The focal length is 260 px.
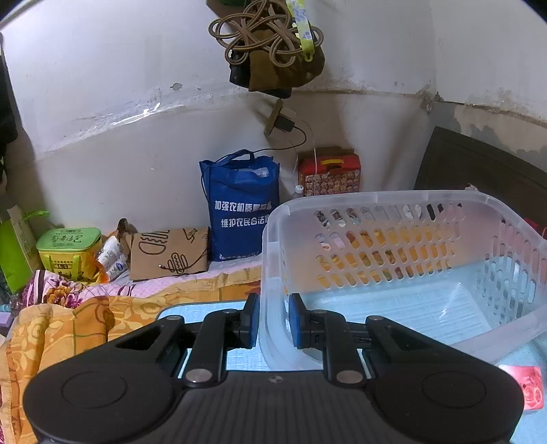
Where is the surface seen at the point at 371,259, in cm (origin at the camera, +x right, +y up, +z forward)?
(10.9, -2.1, 27.0)

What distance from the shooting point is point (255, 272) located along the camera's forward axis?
2.531 ft

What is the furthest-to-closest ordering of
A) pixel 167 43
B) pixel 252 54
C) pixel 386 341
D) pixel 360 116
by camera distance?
pixel 360 116
pixel 167 43
pixel 252 54
pixel 386 341

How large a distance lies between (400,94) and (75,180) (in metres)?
1.411

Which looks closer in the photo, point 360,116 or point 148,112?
point 148,112

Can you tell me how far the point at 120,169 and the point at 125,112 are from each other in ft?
0.684

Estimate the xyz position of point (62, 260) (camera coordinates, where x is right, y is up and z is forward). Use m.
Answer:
(-0.758, -0.072, 0.685)

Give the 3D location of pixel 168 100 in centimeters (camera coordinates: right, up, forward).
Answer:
(-35.3, 47.3, 71.2)

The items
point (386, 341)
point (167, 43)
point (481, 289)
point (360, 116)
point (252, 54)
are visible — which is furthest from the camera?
point (360, 116)

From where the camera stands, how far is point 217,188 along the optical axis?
2.652ft

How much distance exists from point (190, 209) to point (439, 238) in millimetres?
853

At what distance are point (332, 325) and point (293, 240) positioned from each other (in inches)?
6.57

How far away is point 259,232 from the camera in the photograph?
89.1cm

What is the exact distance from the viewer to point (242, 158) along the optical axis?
0.868m

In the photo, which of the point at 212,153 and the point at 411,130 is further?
the point at 411,130

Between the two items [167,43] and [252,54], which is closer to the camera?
[252,54]

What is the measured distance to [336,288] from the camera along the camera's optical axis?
0.946 feet

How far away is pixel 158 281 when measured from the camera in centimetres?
77.0

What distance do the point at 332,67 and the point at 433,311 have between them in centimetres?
93.2

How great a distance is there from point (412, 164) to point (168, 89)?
3.778 ft

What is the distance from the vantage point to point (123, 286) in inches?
29.13

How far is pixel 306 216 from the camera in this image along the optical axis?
24.9 cm

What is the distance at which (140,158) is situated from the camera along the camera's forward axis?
78.0cm
